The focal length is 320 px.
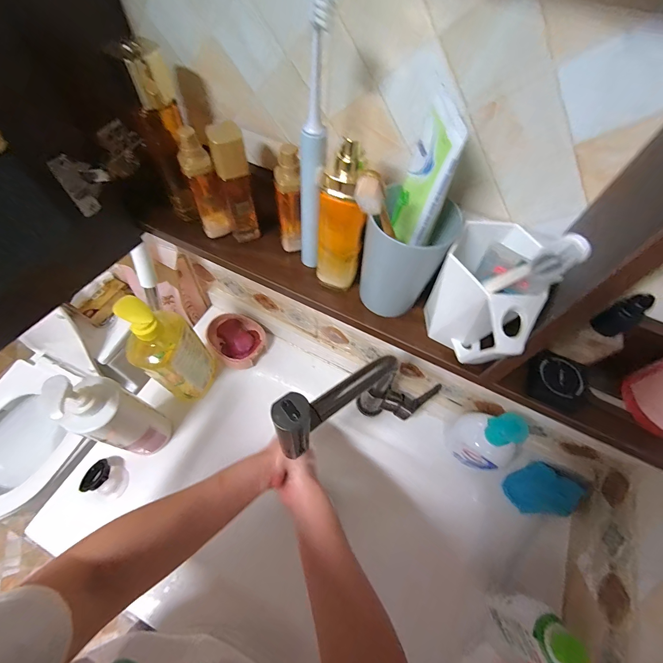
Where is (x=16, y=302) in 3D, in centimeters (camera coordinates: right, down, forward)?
(-31.5, -2.9, 31.9)

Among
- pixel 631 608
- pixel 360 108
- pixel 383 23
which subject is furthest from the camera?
pixel 631 608

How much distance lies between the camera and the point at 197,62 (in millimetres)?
298

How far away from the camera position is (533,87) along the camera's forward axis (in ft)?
0.67

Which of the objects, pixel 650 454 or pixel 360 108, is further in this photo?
pixel 650 454

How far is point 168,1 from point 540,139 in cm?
32.1

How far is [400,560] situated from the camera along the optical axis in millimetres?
534

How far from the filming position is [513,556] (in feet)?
1.69

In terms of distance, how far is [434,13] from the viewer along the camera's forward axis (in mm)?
199

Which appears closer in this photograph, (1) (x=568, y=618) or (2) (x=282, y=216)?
(2) (x=282, y=216)

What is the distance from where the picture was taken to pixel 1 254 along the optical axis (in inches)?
11.33

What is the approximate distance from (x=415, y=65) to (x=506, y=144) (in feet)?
0.28

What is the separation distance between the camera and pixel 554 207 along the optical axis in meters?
0.25

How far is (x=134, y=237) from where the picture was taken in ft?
1.28

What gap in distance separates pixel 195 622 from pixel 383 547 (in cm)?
30.9

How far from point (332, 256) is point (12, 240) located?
11.53 inches

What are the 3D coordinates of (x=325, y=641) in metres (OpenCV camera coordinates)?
(-0.007, 0.340, 0.351)

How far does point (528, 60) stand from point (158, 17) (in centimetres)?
30.8

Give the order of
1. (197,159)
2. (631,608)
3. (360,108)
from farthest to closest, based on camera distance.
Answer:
(631,608)
(197,159)
(360,108)

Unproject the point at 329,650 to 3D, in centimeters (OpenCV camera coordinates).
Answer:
(-0.2, 34.3, 34.5)

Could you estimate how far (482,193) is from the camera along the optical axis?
271mm

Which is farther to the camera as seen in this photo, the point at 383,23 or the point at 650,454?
the point at 650,454

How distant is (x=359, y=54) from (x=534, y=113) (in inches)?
5.12
